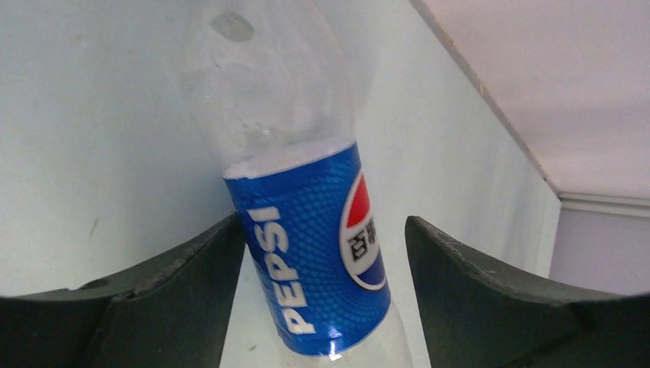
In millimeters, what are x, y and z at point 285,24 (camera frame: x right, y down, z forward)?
(-21, -81, 165)

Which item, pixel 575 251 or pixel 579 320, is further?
pixel 575 251

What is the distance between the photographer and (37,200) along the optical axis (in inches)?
4.16

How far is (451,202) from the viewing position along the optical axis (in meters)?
0.299

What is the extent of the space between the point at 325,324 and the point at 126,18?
0.441ft

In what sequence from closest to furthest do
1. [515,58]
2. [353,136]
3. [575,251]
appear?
[353,136]
[515,58]
[575,251]

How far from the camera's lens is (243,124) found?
15.1 cm

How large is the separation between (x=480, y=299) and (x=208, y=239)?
3.36 inches

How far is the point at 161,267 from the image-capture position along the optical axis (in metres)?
0.089

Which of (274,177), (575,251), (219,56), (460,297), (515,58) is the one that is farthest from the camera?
(575,251)

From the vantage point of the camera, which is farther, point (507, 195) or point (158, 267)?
point (507, 195)

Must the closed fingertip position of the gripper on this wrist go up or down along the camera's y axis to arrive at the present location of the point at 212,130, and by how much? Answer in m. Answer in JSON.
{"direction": "up", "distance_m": 0.041}

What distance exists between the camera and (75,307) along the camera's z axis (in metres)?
0.051

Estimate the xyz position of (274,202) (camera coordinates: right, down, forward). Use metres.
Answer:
(-0.018, 0.006, 0.113)

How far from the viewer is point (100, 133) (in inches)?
4.56

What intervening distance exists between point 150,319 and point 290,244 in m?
0.051

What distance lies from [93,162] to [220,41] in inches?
2.79

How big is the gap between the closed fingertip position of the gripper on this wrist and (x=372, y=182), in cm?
8.0

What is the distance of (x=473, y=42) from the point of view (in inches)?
11.02

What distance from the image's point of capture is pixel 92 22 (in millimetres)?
112

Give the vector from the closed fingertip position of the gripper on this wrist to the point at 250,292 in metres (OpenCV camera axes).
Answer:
(-0.036, 0.035, 0.013)

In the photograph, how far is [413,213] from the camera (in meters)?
0.258

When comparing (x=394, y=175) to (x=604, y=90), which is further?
(x=604, y=90)

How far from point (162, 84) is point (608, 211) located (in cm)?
73.4

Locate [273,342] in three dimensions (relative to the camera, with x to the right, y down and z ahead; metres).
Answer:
(-0.029, 0.084, 0.174)

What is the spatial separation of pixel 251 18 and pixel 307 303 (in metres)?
0.128

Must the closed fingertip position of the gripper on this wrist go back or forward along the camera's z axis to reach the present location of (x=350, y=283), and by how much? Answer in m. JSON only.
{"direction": "back", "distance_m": 0.024}
